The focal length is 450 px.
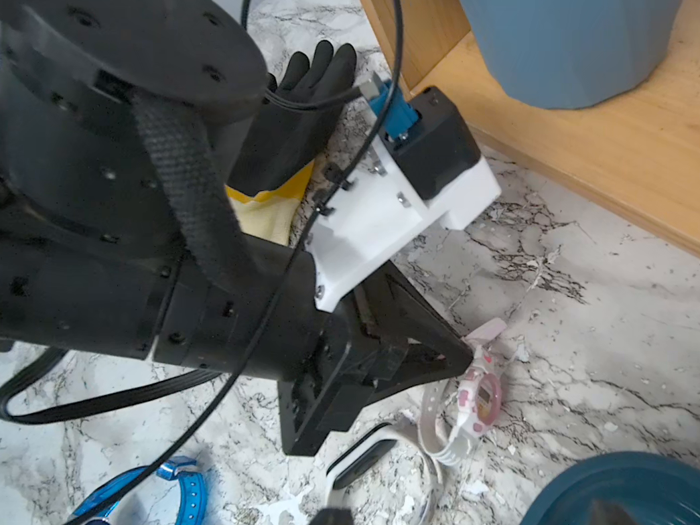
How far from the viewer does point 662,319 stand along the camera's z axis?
0.227m

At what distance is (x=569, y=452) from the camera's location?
22.1 cm

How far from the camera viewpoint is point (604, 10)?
0.173 meters

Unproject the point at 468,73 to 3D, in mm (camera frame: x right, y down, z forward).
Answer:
(77, -112, 280)

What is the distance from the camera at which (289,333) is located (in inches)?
7.05

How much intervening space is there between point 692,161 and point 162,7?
0.714 ft

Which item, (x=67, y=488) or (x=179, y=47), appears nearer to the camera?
(x=179, y=47)

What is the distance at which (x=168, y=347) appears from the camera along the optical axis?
0.539ft

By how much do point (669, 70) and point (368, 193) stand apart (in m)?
0.186

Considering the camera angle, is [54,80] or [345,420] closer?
[54,80]

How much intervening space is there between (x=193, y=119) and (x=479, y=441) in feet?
0.699

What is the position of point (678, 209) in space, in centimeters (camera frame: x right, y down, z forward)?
(15.1, -2.3, 18.1)

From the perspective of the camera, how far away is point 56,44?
106 millimetres

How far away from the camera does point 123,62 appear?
11.0 centimetres

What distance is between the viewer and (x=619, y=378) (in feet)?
0.738

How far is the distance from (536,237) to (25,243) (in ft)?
0.846

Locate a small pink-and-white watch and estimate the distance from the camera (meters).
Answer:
(479, 398), 0.232 meters

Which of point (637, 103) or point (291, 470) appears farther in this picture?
point (291, 470)
